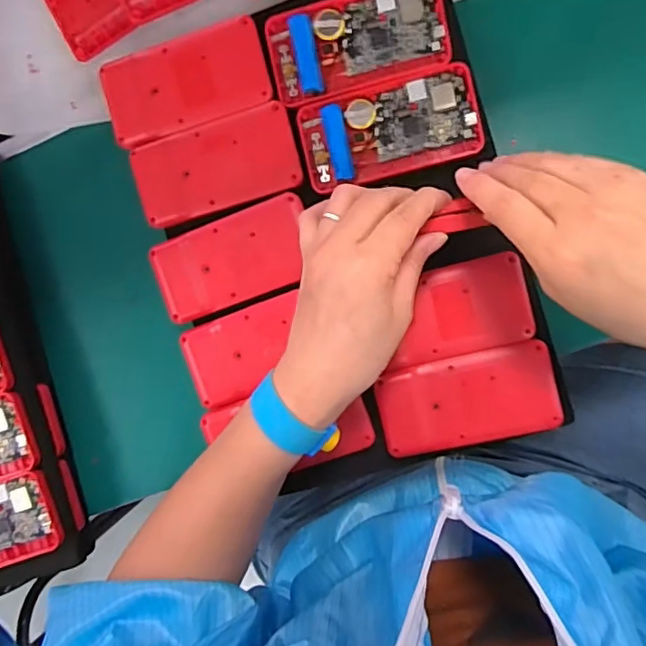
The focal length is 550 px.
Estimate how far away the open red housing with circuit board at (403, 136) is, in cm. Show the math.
Opposite edges: (302, 151), (479, 105)
Physical size ≈ 12.8 cm
Apparent size = √((479 - 302)² + (151 - 105)²) = 183 px
Distance = focal length × physical size / apparent size = 550 × 12.8 / 183 = 38.5 cm
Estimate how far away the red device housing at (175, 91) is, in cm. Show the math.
Opposite edges: (108, 109), (263, 55)
Physical size ≈ 12.0 cm
Apparent size = √((263 - 108)² + (109 - 55)²) = 164 px
Distance = focal length × physical size / apparent size = 550 × 12.0 / 164 = 40.2 cm
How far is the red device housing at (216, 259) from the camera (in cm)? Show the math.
Opposite edges: (151, 265), (302, 209)
Physical size ≈ 11.8 cm
Apparent size = √((302 - 151)² + (265 - 209)²) = 161 px
Distance = focal length × physical size / apparent size = 550 × 11.8 / 161 = 40.3 cm
